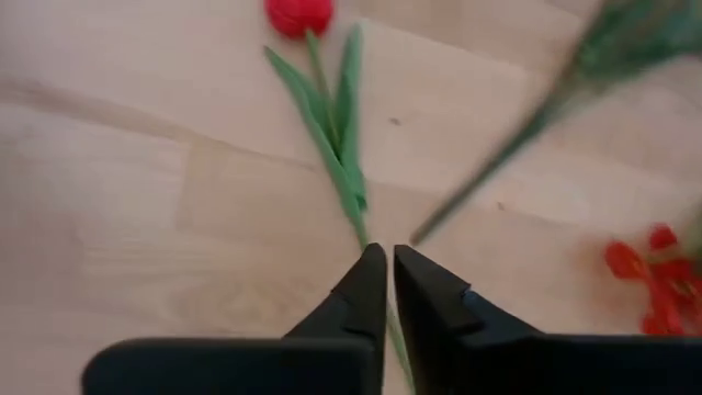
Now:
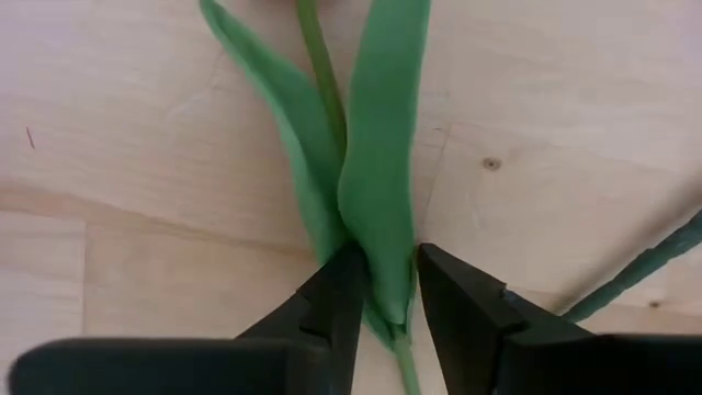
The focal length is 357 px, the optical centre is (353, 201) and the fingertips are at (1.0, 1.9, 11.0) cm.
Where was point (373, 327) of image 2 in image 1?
[340, 198]
